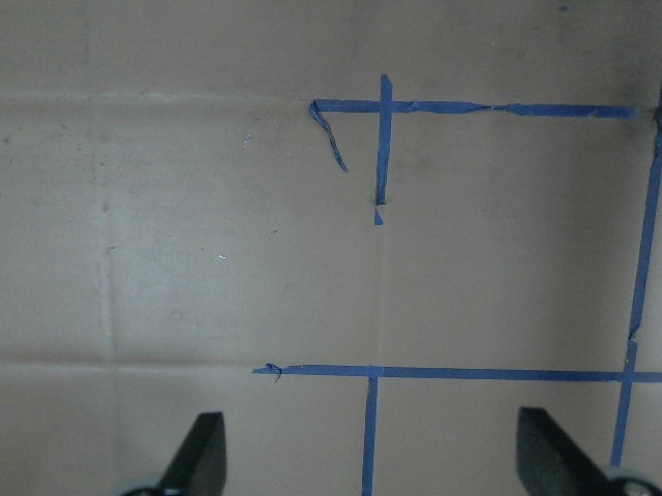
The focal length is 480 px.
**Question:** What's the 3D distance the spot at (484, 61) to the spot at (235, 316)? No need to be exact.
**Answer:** About 0.31 m apart.

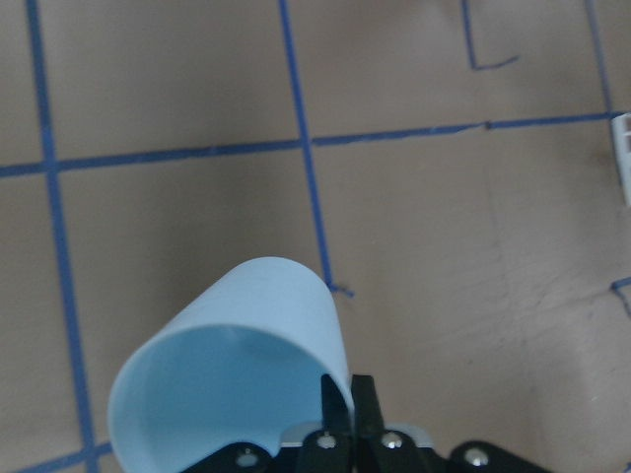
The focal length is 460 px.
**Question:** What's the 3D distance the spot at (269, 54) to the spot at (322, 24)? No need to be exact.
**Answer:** About 0.08 m apart.

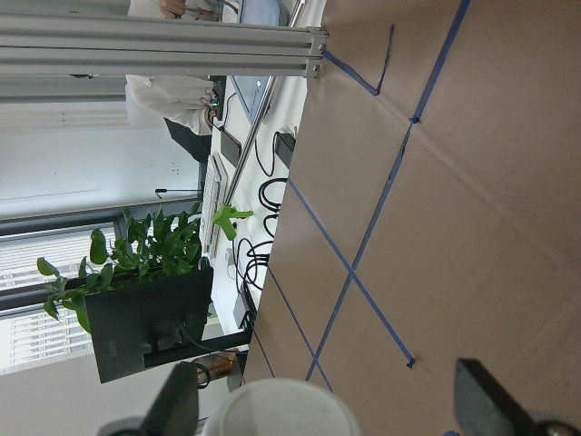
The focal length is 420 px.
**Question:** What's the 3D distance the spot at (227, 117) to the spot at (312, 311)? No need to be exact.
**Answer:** About 0.72 m apart.

